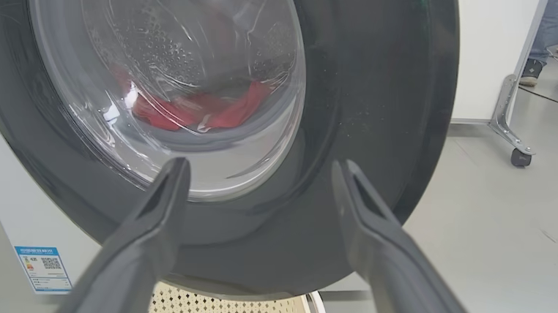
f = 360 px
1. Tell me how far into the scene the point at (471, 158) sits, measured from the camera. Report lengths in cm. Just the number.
109.1
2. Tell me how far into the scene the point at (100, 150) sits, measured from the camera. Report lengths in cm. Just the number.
42.1
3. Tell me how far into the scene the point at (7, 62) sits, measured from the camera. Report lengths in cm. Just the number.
35.2
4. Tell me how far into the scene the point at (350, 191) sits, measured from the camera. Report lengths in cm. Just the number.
9.2
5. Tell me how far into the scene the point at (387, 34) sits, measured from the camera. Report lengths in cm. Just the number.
18.8
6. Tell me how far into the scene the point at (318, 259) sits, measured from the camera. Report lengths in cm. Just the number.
27.9
